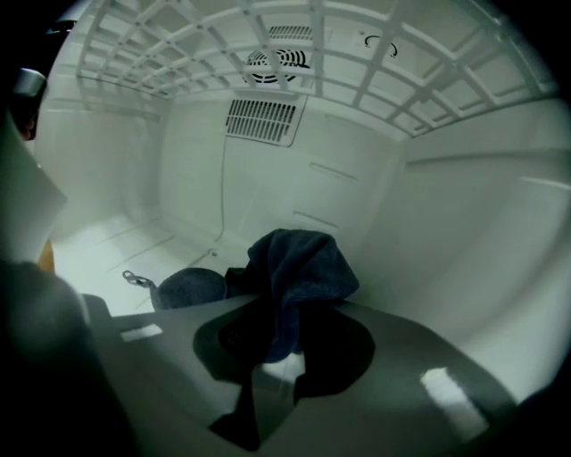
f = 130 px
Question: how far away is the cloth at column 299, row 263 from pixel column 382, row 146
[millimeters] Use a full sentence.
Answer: The segment joining pixel column 382, row 146 and the cloth at column 299, row 263 has a length of 150mm.

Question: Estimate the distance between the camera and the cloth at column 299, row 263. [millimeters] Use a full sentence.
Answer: From where the picture was taken, the cloth at column 299, row 263 is about 90mm away.

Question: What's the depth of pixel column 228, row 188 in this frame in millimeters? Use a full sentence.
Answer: The estimated depth of pixel column 228, row 188 from the camera is 170mm.

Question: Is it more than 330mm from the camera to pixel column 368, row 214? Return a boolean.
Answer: False

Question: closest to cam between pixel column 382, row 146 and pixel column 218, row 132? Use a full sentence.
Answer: For pixel column 382, row 146 versus pixel column 218, row 132, closer to the camera is pixel column 382, row 146.

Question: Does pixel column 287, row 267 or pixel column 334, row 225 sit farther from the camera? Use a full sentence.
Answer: Between pixel column 287, row 267 and pixel column 334, row 225, the object deeper in the scene is pixel column 334, row 225.

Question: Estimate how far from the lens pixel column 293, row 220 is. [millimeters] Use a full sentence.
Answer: The photo places pixel column 293, row 220 at a depth of 165mm.

